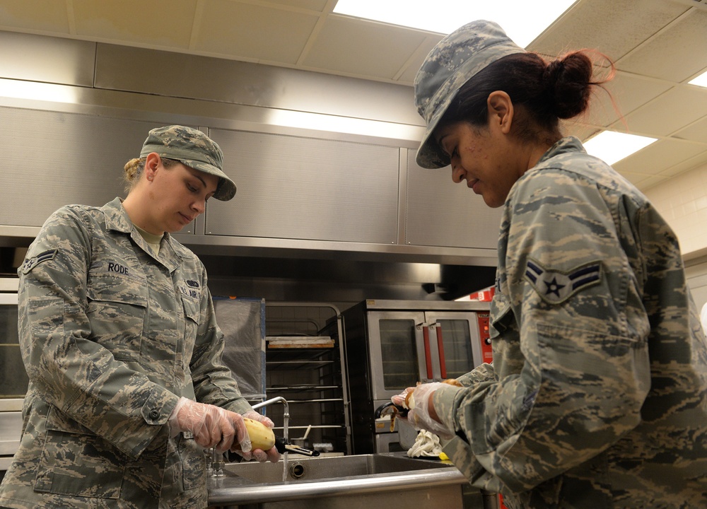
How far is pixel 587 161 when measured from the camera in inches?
33.2

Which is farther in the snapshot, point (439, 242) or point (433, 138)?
point (439, 242)

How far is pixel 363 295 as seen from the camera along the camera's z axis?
364 centimetres

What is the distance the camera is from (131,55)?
2.93 m

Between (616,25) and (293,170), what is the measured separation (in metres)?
1.96

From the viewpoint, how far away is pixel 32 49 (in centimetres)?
282

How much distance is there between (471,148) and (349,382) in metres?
2.51

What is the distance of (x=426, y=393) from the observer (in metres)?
1.01

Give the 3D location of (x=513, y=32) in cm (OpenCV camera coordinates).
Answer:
(90, -124, 311)

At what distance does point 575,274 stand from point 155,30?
2722 mm

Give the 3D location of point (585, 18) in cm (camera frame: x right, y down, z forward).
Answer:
(126, -128, 301)

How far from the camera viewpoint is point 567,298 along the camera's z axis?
71 cm

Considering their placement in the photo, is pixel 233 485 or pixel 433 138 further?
pixel 233 485

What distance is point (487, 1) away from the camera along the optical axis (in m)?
2.79

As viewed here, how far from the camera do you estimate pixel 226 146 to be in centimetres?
284

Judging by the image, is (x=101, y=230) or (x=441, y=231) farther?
(x=441, y=231)

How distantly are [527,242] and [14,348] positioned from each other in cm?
243

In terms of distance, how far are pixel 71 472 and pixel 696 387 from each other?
1.30m

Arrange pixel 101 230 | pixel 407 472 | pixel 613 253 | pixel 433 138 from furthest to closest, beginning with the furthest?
pixel 407 472 → pixel 101 230 → pixel 433 138 → pixel 613 253

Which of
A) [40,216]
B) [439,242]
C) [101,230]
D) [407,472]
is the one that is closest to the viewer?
[101,230]

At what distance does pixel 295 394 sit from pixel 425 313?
91cm

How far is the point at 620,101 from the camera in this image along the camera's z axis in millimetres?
3900

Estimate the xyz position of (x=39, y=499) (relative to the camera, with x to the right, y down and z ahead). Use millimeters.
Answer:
(-726, 566, 1283)
